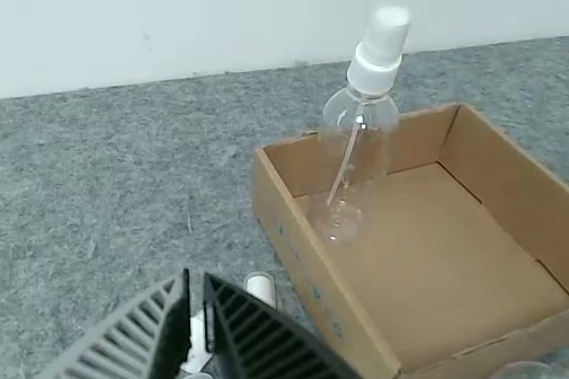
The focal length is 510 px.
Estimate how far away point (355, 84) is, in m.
0.242
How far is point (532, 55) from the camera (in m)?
0.489
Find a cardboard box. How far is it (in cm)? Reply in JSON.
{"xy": [320, 262], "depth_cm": 24.2}
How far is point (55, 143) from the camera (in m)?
0.370
